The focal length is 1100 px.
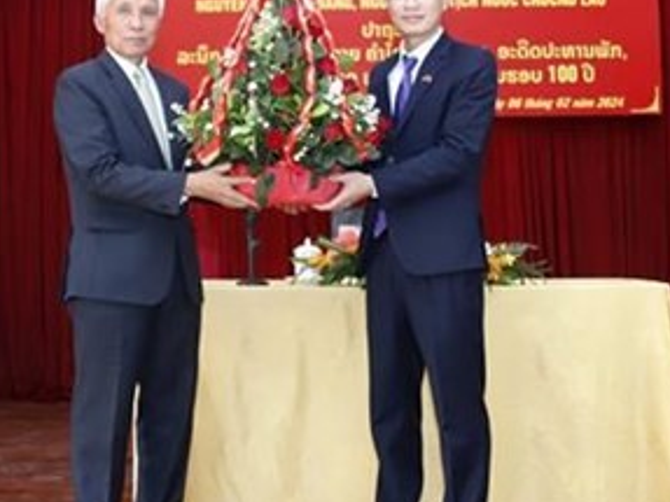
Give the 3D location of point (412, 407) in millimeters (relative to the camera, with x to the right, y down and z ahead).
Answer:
(169, 343, 2455)

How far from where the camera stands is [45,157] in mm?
5345

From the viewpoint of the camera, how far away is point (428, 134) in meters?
2.38

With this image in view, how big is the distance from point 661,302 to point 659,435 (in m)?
0.33

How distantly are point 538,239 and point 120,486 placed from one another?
10.5ft

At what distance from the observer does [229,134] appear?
230cm

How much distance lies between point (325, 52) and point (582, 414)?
3.65ft

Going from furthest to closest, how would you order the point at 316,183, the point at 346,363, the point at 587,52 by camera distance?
the point at 587,52, the point at 346,363, the point at 316,183

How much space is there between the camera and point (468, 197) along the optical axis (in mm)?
2354

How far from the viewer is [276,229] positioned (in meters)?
5.18

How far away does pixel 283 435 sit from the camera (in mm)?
2789

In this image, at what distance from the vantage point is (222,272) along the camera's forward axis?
517 cm

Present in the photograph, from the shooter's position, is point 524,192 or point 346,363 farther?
point 524,192

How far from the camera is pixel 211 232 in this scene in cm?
516

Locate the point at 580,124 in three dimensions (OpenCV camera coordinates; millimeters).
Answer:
(1146, -591, 5150)

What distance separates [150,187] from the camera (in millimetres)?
2231

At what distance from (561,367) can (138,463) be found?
105cm

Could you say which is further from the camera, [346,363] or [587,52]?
[587,52]

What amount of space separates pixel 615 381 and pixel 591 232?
2510mm

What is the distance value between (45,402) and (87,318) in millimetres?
3079

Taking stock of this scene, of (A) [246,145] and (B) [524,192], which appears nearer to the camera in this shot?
(A) [246,145]

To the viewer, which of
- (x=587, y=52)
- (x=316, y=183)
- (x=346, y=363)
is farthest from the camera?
(x=587, y=52)

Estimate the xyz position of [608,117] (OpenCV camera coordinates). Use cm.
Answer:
(127, -62, 512)
